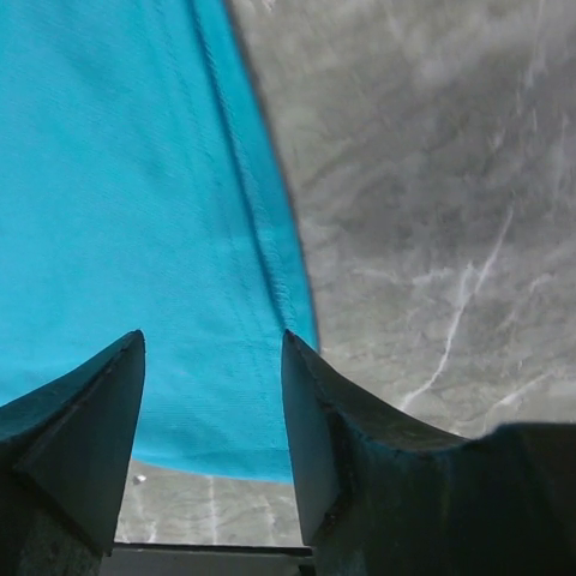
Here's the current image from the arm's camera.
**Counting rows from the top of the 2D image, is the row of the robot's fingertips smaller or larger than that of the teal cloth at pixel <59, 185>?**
The row number is larger for the robot's fingertips.

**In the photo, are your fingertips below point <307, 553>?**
No.

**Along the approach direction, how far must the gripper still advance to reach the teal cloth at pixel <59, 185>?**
6.7 centimeters in the pointing direction.

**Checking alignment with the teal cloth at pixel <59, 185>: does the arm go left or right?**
It's left for the teal cloth at pixel <59, 185>.

